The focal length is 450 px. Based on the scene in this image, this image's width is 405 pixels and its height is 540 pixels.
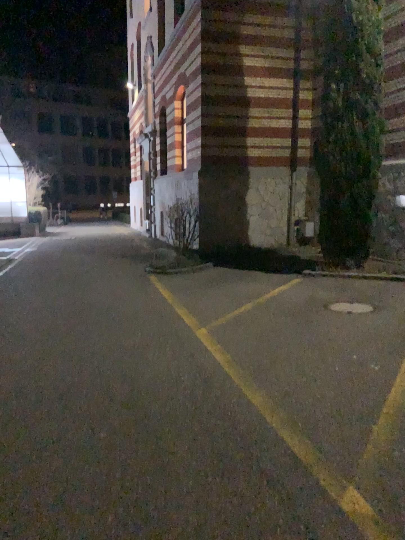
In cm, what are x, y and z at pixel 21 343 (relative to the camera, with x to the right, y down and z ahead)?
(-197, 87, 490)

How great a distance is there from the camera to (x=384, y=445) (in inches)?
109

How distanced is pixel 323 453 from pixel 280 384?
1.06 m

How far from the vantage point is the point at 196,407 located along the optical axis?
3.38 meters

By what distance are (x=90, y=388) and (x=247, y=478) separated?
1.74 meters

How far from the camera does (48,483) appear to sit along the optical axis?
2500 millimetres

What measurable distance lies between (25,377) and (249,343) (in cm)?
222

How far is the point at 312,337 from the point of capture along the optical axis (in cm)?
492

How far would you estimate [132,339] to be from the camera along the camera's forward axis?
497 centimetres

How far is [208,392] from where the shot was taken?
3631 mm

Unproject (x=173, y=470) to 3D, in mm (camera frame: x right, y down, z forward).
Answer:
(-165, 1186, 2584)

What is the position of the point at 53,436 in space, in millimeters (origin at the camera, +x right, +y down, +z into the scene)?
(-991, 1149, 2992)

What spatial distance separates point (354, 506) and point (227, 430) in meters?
0.99

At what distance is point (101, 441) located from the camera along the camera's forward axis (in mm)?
2928

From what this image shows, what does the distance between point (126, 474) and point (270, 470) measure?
2.68 ft

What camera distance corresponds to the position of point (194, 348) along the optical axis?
4.68m

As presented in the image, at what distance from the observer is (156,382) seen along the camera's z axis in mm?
3863
